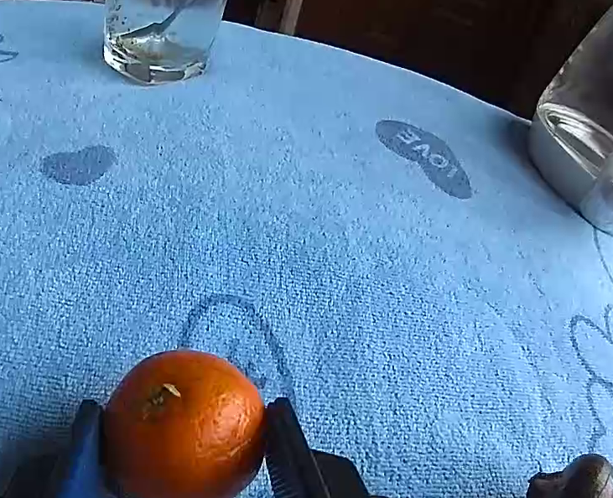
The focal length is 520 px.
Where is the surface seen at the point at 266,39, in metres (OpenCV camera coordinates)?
(-0.026, -0.169, 0.394)

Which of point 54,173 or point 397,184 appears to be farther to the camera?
point 397,184

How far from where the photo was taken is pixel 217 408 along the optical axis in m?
0.105

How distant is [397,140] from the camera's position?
1.076 ft

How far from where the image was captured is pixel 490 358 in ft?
0.677

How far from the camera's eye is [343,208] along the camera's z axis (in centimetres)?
24.5

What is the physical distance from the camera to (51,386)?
13.2cm

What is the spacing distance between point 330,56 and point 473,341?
283 mm

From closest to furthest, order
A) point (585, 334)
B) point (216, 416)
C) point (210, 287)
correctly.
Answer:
point (216, 416) < point (210, 287) < point (585, 334)

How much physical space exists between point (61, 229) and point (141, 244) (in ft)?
0.100

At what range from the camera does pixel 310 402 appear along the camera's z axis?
16.2 cm

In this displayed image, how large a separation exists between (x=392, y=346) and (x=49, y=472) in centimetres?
13.6

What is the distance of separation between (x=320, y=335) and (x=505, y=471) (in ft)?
0.287

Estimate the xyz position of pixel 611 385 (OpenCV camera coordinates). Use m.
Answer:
(0.159, 0.063, 0.223)

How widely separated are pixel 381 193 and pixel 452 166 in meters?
0.087

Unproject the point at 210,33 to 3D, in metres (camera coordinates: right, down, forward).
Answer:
(-0.055, -0.137, 0.303)

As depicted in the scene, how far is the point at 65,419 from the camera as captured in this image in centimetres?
12.7

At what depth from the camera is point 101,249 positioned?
0.175 m

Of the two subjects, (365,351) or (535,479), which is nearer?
(535,479)

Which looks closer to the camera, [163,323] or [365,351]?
[163,323]

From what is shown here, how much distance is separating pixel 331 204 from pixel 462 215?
3.35 inches

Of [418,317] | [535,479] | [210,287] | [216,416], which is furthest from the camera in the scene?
[418,317]

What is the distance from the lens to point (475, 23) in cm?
163.5
